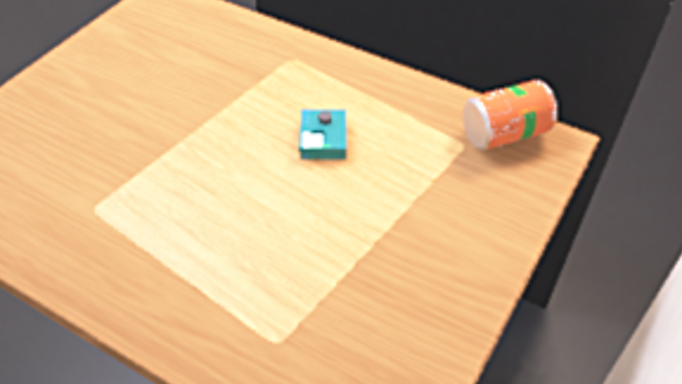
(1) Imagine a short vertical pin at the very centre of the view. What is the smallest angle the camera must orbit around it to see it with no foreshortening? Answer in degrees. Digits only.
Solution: 48
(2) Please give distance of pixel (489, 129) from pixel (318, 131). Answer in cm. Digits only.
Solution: 23
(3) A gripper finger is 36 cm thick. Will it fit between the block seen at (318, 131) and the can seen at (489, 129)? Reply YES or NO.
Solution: NO
